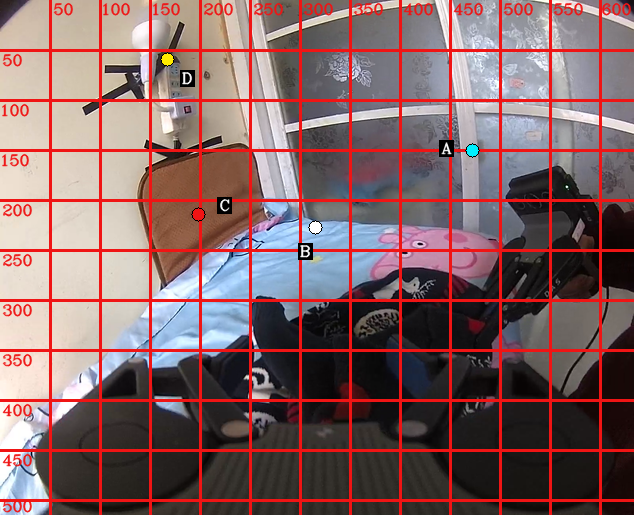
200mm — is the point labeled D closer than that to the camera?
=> no
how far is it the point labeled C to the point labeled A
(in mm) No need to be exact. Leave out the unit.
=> 565
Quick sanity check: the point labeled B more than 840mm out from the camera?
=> no
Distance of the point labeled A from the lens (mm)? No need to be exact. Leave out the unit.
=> 501
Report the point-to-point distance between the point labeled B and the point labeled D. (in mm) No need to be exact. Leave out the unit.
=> 486
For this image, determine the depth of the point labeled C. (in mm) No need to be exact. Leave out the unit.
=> 555
